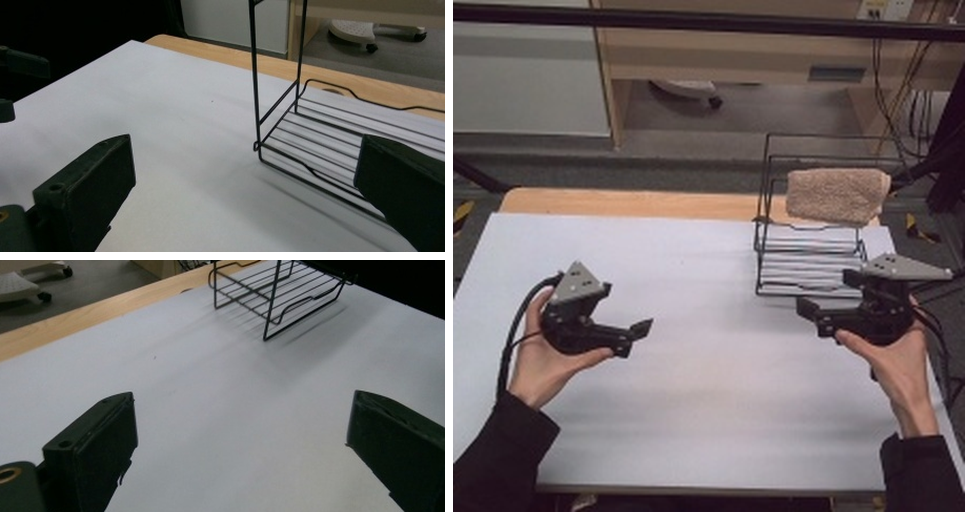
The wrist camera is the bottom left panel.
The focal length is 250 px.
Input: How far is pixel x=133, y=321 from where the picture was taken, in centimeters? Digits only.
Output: 36.9
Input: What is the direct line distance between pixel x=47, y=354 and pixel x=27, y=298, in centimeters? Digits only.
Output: 160.9
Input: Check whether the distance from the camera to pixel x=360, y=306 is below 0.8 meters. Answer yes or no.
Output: Yes.
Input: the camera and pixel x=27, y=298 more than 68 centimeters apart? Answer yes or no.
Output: Yes.
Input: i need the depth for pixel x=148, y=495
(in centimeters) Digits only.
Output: 20.6
